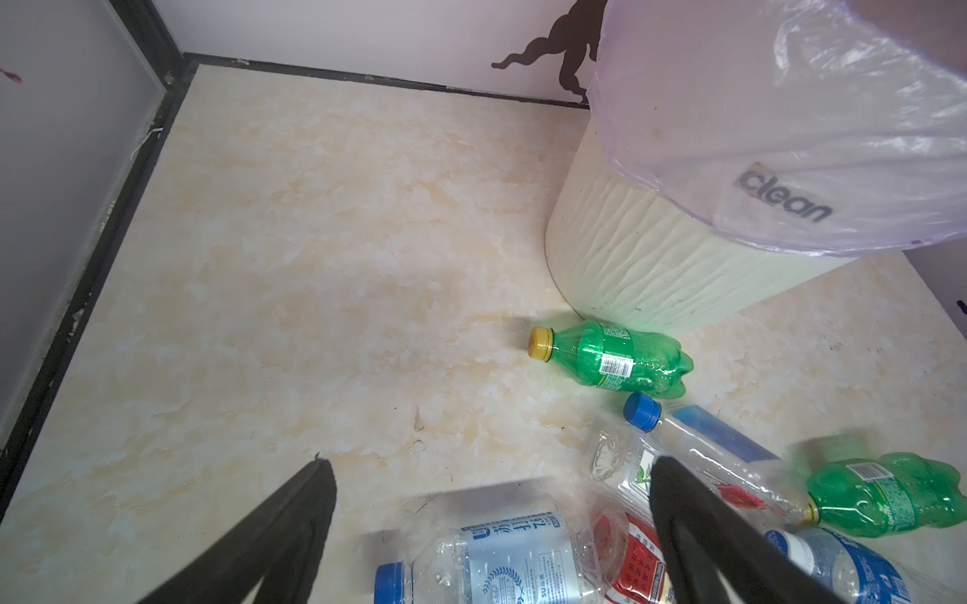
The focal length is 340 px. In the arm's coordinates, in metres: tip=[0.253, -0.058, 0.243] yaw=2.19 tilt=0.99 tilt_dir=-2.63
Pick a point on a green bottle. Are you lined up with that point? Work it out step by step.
Green bottle: pixel (612, 357)
Spot straight below the gripper: (443, 490)
Offset right in the picture ≈ 0.146 m
Offset up in the picture ≈ 0.098 m
Picture right, in the arm's axes = (cos(yaw), sin(yaw)) = (cos(2.19), sin(2.19)) = (-0.580, 0.814)
Picture up, in the arm's axes = (-sin(yaw), cos(yaw)) = (-0.814, -0.580)
Move = offset right × picture right + offset up × picture up = 0.146 × (-0.580, 0.814) + 0.098 × (-0.814, -0.580) = (-0.164, 0.062) m
New position = tip + move = (0.253, -0.058) + (-0.164, 0.062) = (0.089, 0.004) m
Length of the move = √((-0.164)² + 0.062²) = 0.175 m
Lined up (within 0.02 m)? 0.175 ≥ 0.02, so no
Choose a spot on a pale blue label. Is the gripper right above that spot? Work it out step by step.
Pale blue label: pixel (693, 416)
Spot straight below the gripper: (443, 490)
Offset right in the picture ≈ 0.246 m
Offset up in the picture ≈ 0.058 m
Picture right, in the arm's axes = (cos(yaw), sin(yaw)) = (cos(2.19), sin(2.19)) = (-0.580, 0.814)
Picture up, in the arm's axes = (-sin(yaw), cos(yaw)) = (-0.814, -0.580)
Move = offset right × picture right + offset up × picture up = 0.246 × (-0.580, 0.814) + 0.058 × (-0.814, -0.580) = (-0.190, 0.167) m
New position = tip + move = (0.253, -0.058) + (-0.190, 0.167) = (0.063, 0.109) m
Length of the move = √((-0.190)² + 0.167²) = 0.253 m
Lined up (within 0.02 m)? 0.253 ≥ 0.02, so no
